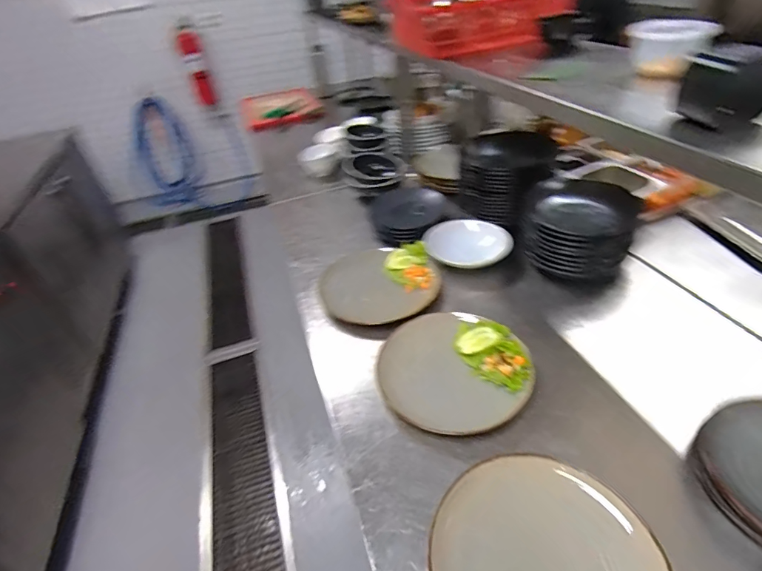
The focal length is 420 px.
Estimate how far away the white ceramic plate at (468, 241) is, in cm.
100.8
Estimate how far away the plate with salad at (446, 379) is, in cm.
73.7
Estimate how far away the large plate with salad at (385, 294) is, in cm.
93.2
